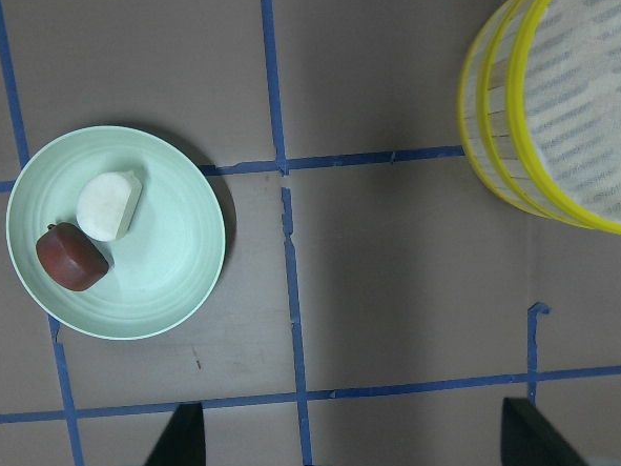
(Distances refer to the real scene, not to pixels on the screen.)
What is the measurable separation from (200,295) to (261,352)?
0.092 metres

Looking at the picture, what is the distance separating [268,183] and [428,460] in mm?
342

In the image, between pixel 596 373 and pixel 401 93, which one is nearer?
pixel 401 93

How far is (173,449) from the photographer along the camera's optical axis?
11.9 centimetres

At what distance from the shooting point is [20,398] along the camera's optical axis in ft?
1.657

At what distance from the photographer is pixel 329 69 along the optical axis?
45.4cm

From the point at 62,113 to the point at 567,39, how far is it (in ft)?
1.427

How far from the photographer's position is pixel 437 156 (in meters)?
0.469

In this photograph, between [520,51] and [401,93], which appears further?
[401,93]

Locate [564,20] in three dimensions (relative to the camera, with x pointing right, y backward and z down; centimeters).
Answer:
(18.6, -35.8, -15.6)

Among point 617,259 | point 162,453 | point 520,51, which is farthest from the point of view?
point 617,259

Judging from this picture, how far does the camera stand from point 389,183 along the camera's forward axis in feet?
1.549

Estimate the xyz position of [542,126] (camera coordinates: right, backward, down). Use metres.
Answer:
(0.177, -0.372, -0.081)

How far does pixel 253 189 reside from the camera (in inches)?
18.58

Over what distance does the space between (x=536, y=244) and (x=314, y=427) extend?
0.296 metres

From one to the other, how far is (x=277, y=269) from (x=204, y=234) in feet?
0.262

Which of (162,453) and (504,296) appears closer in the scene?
(162,453)

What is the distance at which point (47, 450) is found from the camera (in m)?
0.516

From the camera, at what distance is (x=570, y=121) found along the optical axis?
374 millimetres

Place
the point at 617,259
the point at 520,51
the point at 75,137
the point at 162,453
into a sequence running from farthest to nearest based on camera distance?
the point at 617,259 → the point at 75,137 → the point at 520,51 → the point at 162,453

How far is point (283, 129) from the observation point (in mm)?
463

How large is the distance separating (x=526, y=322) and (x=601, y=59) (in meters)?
0.257

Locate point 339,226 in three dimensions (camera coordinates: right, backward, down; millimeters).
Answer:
(29, -479, -6)
